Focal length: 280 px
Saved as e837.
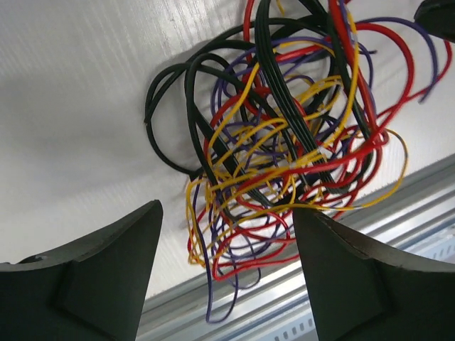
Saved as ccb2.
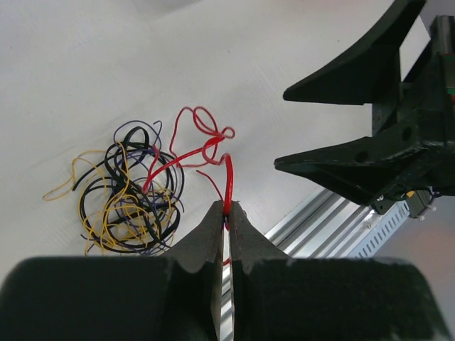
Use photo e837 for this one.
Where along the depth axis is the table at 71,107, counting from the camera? 14.1cm
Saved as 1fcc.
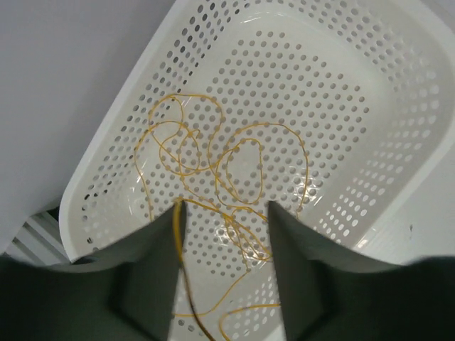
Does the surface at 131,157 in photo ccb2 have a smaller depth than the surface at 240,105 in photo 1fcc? no
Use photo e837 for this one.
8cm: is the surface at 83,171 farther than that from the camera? yes
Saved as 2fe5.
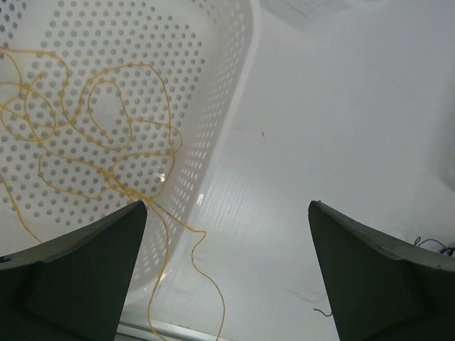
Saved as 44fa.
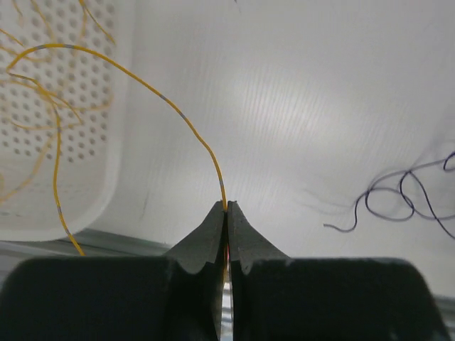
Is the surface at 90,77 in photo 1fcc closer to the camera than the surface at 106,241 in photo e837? no
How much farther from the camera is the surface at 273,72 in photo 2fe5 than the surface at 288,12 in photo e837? 21.9cm
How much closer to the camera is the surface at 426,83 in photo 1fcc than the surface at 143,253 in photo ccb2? 13.7cm
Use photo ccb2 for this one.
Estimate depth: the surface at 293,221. 44.8cm
